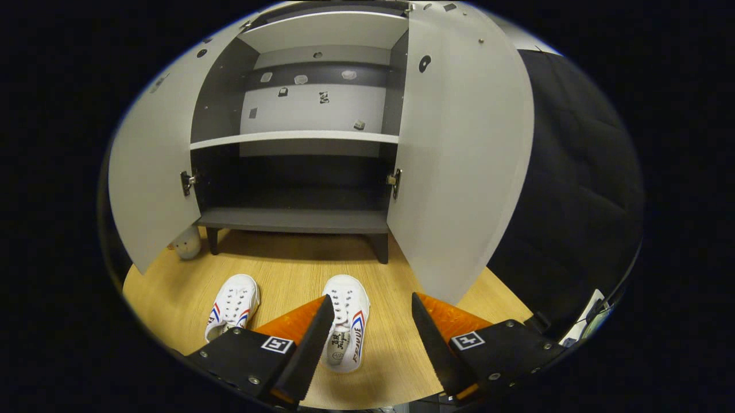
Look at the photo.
Input: Is the spot at pixel x=378, y=330 less than 10 centimetres out from the lens?
a) Yes b) No
Output: b)
Input: Give the depth of the spot at pixel x=417, y=130 relative to the camera.
a) 105.4 centimetres b) 66.5 centimetres c) 41.9 centimetres d) 26.4 centimetres
Output: d)
Input: How far do you reckon the spot at pixel x=378, y=330 is from the spot at pixel x=510, y=163?
a) 72.5 centimetres b) 36.6 centimetres
Output: b)
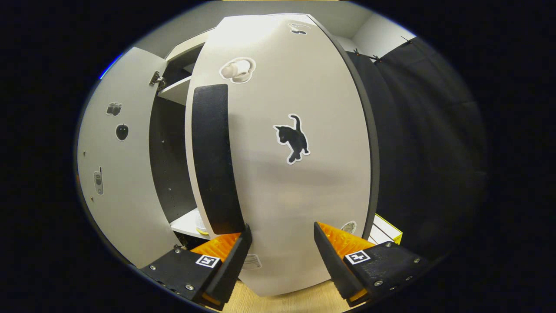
Input: Is the spot at pixel x=166, y=109 less than 80 centimetres out from the lens?
a) Yes b) No
Output: a)
Input: Give the depth of the spot at pixel x=285, y=75 relative to the camera.
a) 8.5 centimetres b) 14.2 centimetres c) 5.1 centimetres d) 3.0 centimetres
Output: b)
Input: How far do you reckon the spot at pixel x=339, y=196 is from the spot at pixel x=166, y=109?
a) 12.6 centimetres b) 59.7 centimetres c) 5.8 centimetres d) 27.5 centimetres
Output: b)
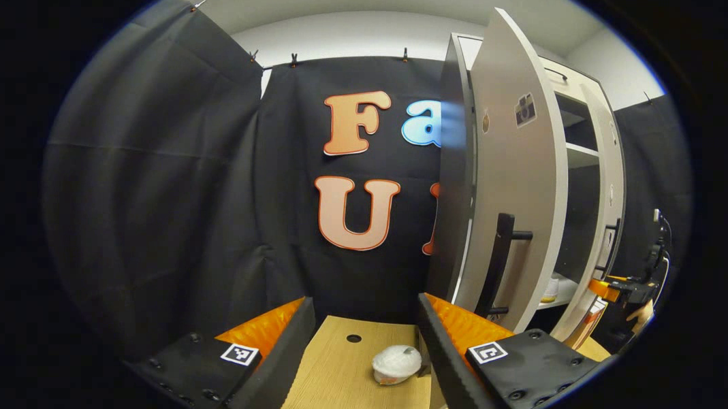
Input: Is the spot at pixel x=308, y=204 less than 200 centimetres out from the lens?
a) No b) Yes
Output: b)
Input: Give the depth of the spot at pixel x=205, y=318 relative to the camera.
a) 113.9 centimetres b) 52.9 centimetres
Output: b)
Input: How far do you reckon the spot at pixel x=265, y=67 is from the spot at pixel x=308, y=204?
a) 106.2 centimetres b) 497.3 centimetres c) 297.3 centimetres d) 177.7 centimetres
Output: a)
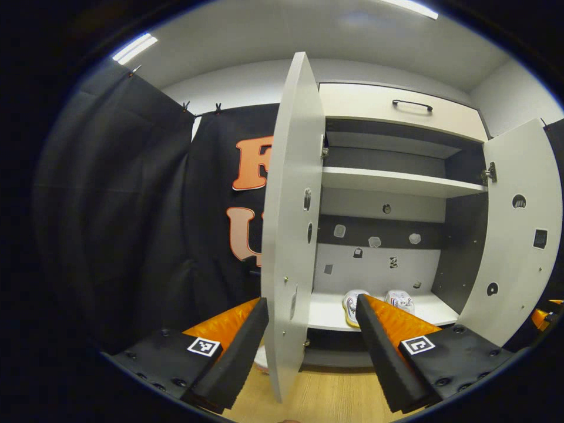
Input: Is the spot at pixel x=318, y=304 less than 36 centimetres out from the lens?
a) Yes b) No
Output: b)
Input: Give the depth of the spot at pixel x=279, y=91 relative to the camera.
a) 110.4 centimetres b) 237.7 centimetres
Output: a)
Input: How far do you reckon the spot at pixel x=204, y=121 is from the spot at pixel x=268, y=185?
a) 79.8 centimetres b) 133.7 centimetres
Output: b)
